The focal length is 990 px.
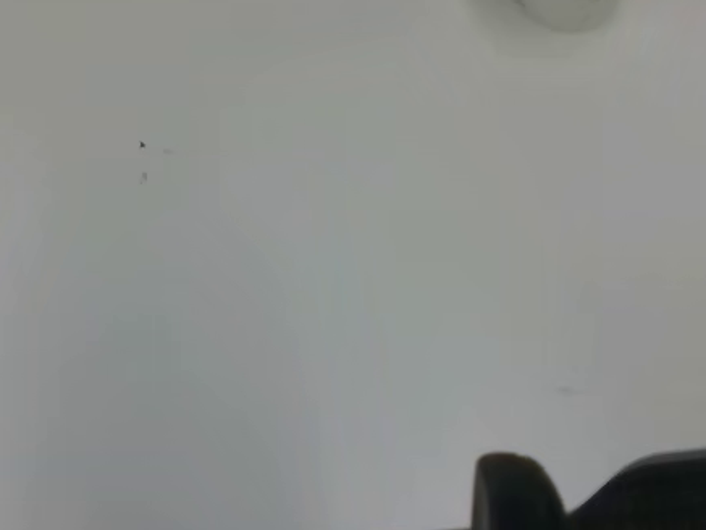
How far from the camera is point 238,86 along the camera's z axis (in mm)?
587

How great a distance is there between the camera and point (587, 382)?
509 mm

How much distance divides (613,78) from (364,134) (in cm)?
15.1

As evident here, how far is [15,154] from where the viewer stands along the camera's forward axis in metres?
0.561

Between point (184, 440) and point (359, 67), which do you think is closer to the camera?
point (184, 440)

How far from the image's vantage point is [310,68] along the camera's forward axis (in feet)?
1.948

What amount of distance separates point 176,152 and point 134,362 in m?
0.130

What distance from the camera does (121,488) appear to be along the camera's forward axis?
0.476m

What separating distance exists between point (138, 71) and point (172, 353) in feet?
0.599

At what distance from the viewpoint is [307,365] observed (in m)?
0.508

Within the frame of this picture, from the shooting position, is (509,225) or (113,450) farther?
(509,225)

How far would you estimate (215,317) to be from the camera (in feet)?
1.703

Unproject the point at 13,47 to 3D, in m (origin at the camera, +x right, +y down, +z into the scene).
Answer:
(-0.204, -0.131, 0.595)

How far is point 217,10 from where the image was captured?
2.006ft

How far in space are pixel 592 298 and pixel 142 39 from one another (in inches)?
11.98

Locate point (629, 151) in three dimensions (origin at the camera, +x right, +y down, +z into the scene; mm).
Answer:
(155, -64, 573)

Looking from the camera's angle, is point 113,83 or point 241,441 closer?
point 241,441

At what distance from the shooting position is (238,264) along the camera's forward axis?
1.750 feet

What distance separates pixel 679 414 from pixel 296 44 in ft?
0.992

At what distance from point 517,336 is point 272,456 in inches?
5.59

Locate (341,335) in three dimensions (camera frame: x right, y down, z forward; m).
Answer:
(-0.006, 0.037, 0.517)
